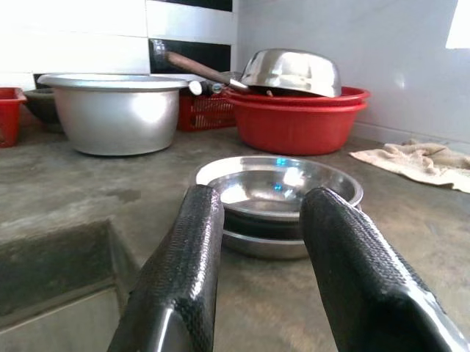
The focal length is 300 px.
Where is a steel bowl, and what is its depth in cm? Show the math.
Pixel: (286, 69)
Edge pixels: (246, 64), (339, 77)
Span in pixels = √((339 − 246)² + (77 − 64)²) = 94 px
Physical span ≈ 17.3 cm
Distance from the camera = focal length × physical span / span in pixels = 300 × 17.3 / 94 = 55.2 cm
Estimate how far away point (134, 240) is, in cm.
27.4
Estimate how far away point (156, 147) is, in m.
0.52
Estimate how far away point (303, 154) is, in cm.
54.1
